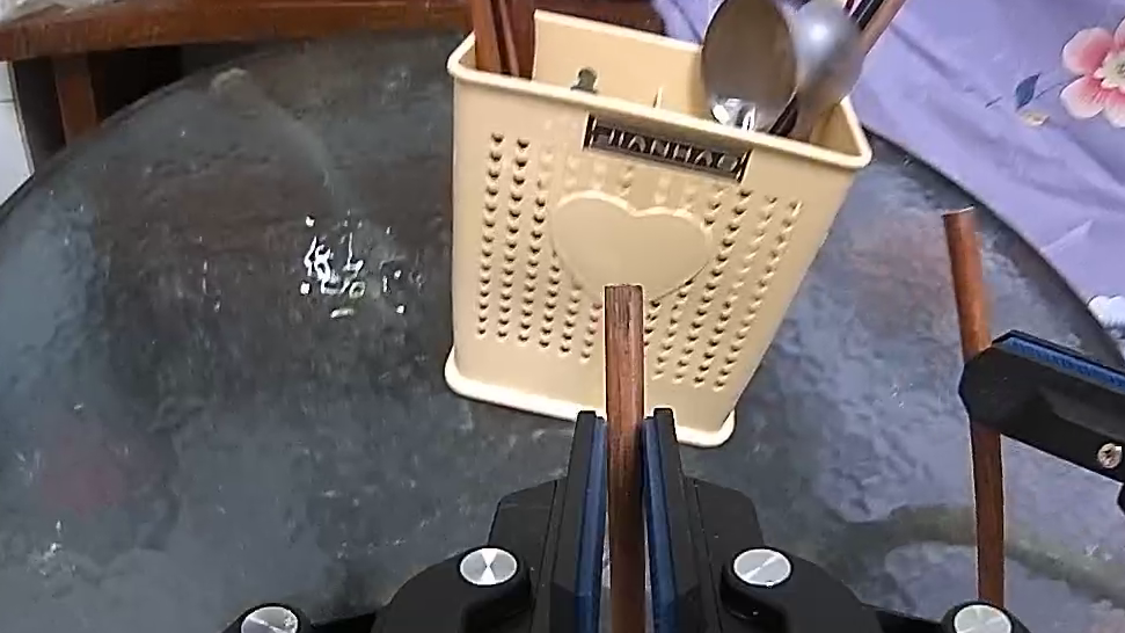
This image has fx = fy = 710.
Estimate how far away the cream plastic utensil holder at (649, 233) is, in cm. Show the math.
Actual span ≈ 13.1 cm
Edges: (454, 192), (807, 271)
Apparent span = √((807 − 454)² + (271 − 192)²) = 362 px
Depth = focal length × actual span / apparent span = 710 × 13.1 / 362 = 25.7 cm
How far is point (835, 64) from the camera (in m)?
0.261
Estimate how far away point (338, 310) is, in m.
0.340
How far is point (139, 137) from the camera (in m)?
0.417
